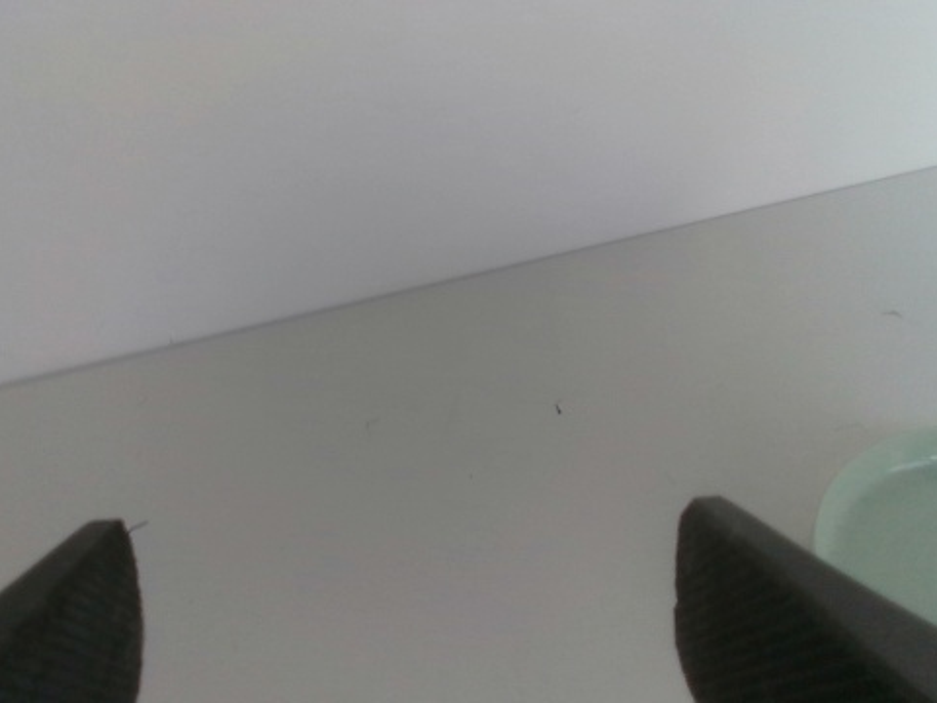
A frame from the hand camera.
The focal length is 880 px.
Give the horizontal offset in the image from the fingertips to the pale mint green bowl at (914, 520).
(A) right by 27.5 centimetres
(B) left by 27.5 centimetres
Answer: A
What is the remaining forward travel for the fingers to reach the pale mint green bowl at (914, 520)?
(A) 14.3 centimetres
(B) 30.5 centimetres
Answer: B
